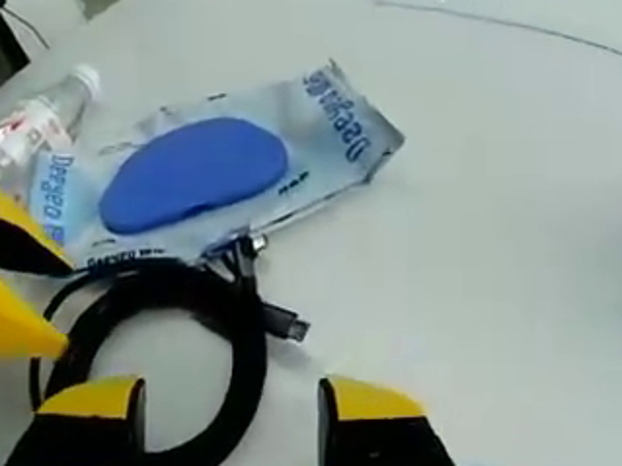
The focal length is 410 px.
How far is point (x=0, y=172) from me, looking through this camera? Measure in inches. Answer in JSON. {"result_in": 8.5}
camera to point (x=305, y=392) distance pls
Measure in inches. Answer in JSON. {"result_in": 5.8}
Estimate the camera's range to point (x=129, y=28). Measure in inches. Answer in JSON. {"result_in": 16.9}
